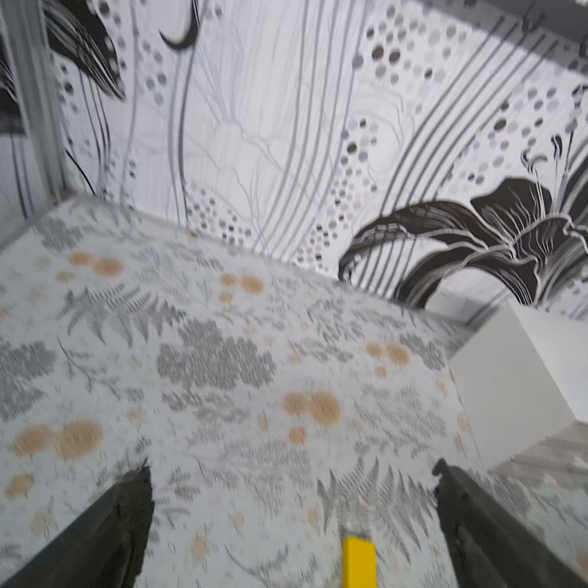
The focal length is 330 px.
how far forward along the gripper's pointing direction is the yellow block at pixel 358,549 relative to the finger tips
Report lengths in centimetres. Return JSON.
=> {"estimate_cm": 12.4}
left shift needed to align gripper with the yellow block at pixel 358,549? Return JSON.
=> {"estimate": false}
